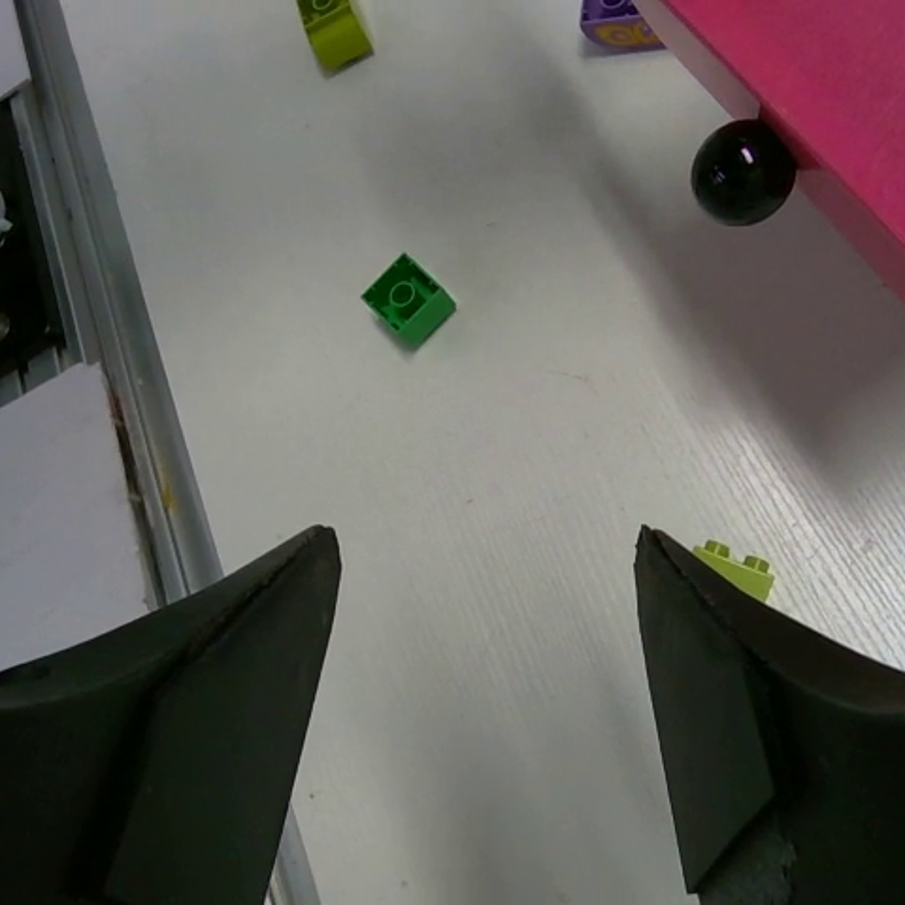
<question>Zoomed in at the bottom of this image and scrolling up, which of the green lego at <406, 296> or the small lime brick at <330, 36> comes into view first?</question>
<answer>the green lego</answer>
<question>On which side of the green lego at <406, 296>, left or right as the camera sees it, should a brace go so it doesn't tip when the gripper pulls it sideways?</question>
<answer>right</answer>
<question>Suppose the picture is drawn on a screen starting at its top row. Which shows up first, the small lime brick at <330, 36> or the green lego at <406, 296>?</question>
<answer>the small lime brick</answer>
